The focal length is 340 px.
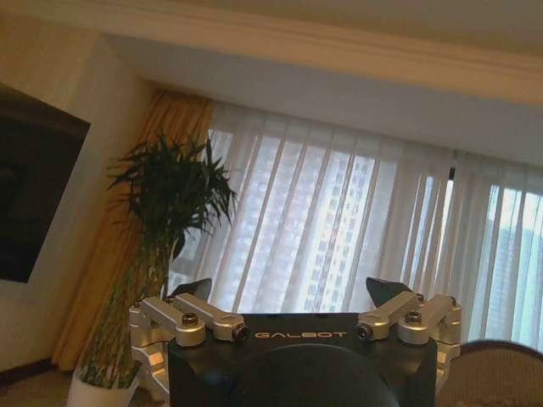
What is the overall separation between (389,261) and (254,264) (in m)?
0.994

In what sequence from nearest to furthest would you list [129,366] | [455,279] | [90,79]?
1. [129,366]
2. [90,79]
3. [455,279]

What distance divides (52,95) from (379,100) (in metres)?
1.992

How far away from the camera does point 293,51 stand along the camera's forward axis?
1875 millimetres

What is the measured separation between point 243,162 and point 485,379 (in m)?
2.093

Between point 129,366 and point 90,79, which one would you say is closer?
point 129,366

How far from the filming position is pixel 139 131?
106.17 inches

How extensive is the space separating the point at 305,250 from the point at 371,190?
68.7 cm

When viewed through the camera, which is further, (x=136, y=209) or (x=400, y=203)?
(x=400, y=203)

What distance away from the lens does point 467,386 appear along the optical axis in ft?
5.327

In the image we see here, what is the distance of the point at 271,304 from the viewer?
96.81 inches

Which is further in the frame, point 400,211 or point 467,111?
point 400,211

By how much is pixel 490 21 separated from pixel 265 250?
1.898 m

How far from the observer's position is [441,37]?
170.1cm

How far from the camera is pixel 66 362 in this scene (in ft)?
7.803

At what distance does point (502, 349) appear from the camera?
1684 mm

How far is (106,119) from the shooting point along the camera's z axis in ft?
7.683

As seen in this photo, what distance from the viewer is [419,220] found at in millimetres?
2504

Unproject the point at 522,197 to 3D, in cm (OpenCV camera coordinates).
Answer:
(187.7, -8.8, 248.6)

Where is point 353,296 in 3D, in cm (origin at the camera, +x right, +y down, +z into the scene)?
(58.7, 63.5, 241.7)

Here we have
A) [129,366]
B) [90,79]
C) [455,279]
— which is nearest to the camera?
[129,366]

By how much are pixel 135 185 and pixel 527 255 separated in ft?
8.916

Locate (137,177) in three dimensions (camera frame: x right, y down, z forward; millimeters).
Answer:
(-763, -176, 1883)
